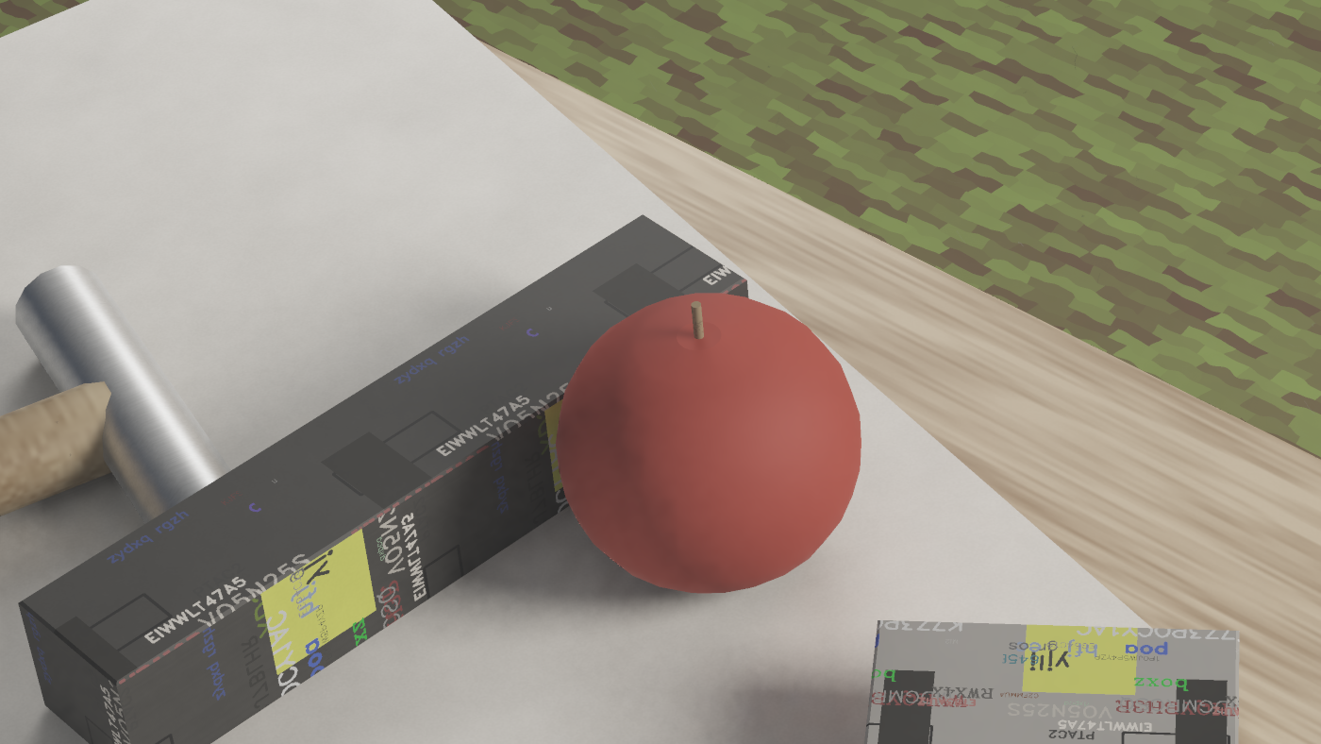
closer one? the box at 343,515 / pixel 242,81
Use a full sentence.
Of the two, the box at 343,515 and pixel 242,81, the one nearest the camera is the box at 343,515.
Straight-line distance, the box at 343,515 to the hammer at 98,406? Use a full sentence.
The real-world distance between the box at 343,515 and the hammer at 98,406 is approximately 9.6 centimeters.
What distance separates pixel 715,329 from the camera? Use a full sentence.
From where the picture was taken, pixel 715,329 is about 93.5 centimeters away.
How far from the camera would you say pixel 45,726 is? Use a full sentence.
Pixel 45,726 has a depth from the camera of 94.9 centimeters.
